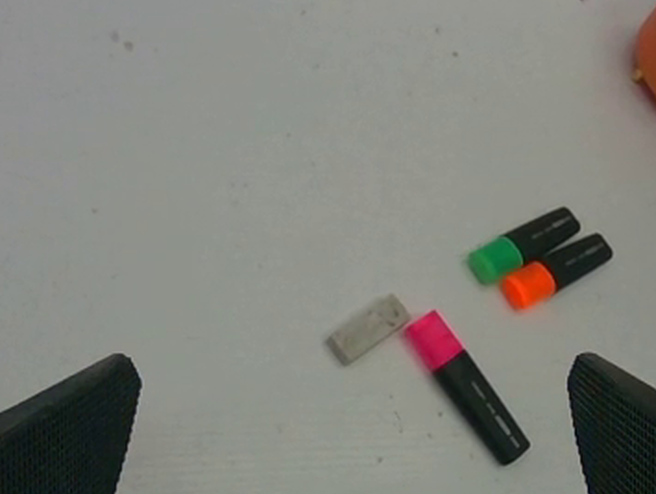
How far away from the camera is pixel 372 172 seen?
0.515 metres

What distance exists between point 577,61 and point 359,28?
0.694 ft

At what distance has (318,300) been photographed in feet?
1.482

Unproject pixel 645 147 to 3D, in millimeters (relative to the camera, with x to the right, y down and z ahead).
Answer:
(281, -88, 620)

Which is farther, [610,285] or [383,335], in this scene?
[610,285]

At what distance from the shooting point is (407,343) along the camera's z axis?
1.491 feet

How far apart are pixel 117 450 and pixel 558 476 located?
1.204 feet

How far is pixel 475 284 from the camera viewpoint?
0.493 metres

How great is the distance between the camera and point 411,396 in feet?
1.433

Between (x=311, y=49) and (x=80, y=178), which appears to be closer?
(x=80, y=178)

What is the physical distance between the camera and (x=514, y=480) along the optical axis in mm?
429

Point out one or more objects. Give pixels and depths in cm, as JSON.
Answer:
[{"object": "pink highlighter", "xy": [462, 385], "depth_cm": 43.5}, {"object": "eraser", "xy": [370, 330], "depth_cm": 44.0}]

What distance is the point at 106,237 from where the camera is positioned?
1.419 ft

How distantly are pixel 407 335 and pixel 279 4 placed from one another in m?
0.282

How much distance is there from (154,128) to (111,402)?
14.26 inches

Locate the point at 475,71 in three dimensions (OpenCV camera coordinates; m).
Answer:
(0.124, -0.146, 0.599)

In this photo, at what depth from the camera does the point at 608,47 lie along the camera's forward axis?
0.673 meters

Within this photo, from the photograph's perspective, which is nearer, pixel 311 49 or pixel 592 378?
pixel 592 378
